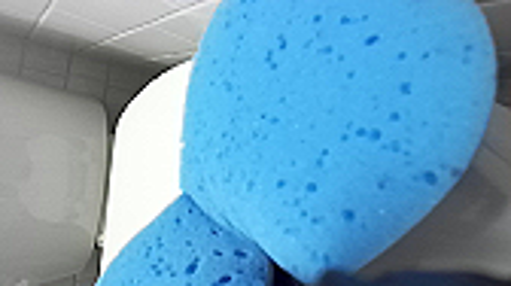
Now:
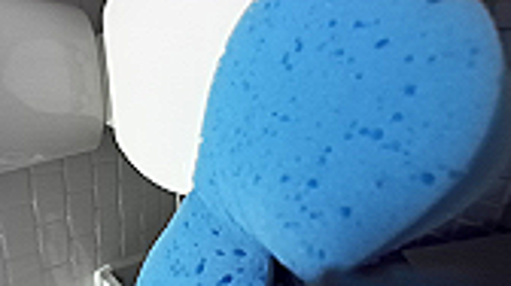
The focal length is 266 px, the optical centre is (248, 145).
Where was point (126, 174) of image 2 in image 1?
hidden
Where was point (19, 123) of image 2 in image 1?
out of view
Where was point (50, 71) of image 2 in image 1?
[40, 176]
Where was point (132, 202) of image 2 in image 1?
out of view
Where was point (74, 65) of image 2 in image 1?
[75, 168]
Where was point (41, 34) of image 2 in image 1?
[41, 131]
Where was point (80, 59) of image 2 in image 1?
[85, 160]
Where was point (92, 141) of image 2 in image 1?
[80, 262]
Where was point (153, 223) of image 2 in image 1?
out of view
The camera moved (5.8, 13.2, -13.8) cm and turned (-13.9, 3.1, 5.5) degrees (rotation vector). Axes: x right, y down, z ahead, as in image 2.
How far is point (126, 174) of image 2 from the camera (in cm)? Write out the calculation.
Match in image 1: hidden, so can't triangulate
Depth: about 93.6 cm
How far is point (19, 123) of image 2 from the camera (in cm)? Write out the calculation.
Match in image 1: out of view, so can't triangulate
Depth: about 51.7 cm
